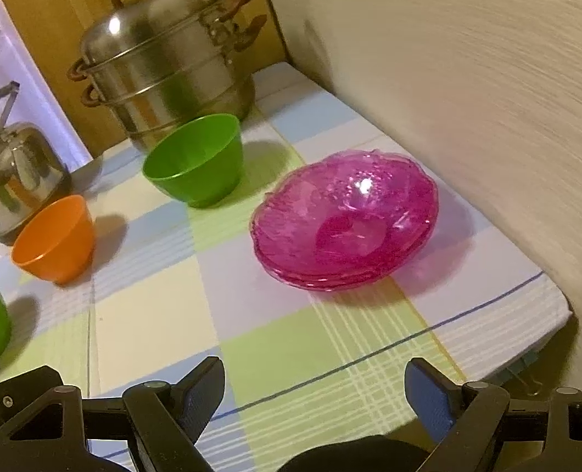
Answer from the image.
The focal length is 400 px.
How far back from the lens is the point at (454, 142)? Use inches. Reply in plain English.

The distance between the lens and the point at (454, 142) is 15.7 in.

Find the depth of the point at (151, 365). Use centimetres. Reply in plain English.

Seen from the camera, the point at (151, 365) lies at a depth of 39.4 cm.

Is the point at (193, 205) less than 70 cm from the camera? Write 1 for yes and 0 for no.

1

